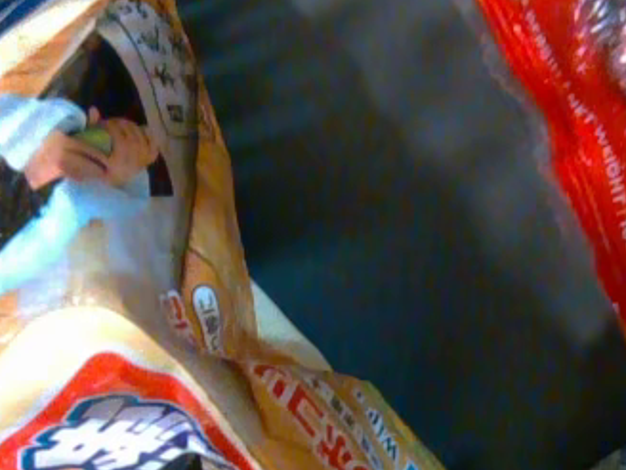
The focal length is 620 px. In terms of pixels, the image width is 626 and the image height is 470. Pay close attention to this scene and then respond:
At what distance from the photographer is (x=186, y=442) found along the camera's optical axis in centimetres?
9.3

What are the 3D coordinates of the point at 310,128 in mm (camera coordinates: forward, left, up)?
(132, 0, 22)

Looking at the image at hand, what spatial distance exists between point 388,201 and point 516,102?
3.3 cm

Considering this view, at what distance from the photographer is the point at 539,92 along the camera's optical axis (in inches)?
4.39

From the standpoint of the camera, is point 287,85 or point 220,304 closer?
point 220,304

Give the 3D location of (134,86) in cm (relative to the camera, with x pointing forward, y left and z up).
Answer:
(10.5, 2.7, 2.3)

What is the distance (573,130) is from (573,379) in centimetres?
5.6

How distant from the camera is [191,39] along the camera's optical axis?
13.5 centimetres

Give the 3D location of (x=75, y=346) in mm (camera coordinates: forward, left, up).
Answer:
(84, 30, -14)

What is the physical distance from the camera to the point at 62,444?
9.3 cm

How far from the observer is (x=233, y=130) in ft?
0.446

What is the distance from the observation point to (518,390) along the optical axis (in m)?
0.130

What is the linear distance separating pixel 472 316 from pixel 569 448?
0.038 metres

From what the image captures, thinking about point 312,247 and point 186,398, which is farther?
point 312,247

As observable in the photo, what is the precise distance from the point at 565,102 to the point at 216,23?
7.2 cm

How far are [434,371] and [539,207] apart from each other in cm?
4.2

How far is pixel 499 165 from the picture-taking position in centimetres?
12.4

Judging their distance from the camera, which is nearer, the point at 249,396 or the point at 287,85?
the point at 249,396

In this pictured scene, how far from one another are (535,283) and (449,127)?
0.123 feet

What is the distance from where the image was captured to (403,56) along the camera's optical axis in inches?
4.93

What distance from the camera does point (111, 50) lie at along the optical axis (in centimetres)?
10.5
